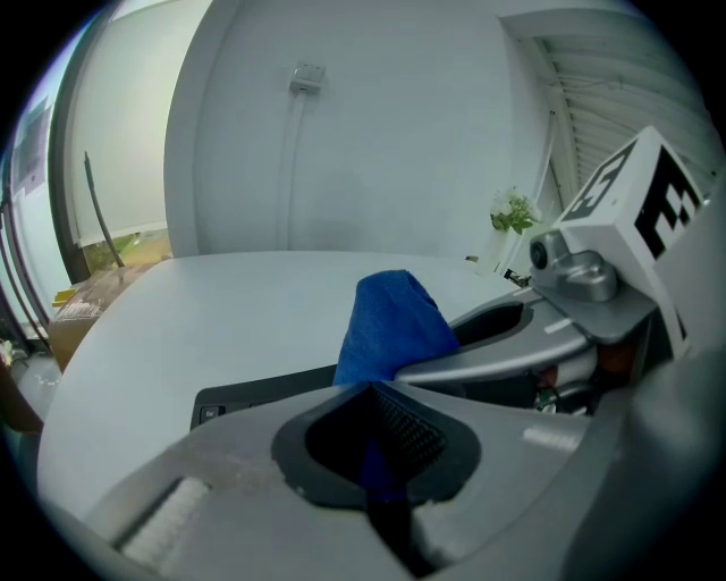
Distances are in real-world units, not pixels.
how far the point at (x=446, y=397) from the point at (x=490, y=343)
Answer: 1.4 in.
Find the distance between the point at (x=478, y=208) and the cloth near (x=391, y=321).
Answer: 42.6 in.
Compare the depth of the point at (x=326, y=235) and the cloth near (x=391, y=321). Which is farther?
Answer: The point at (x=326, y=235).
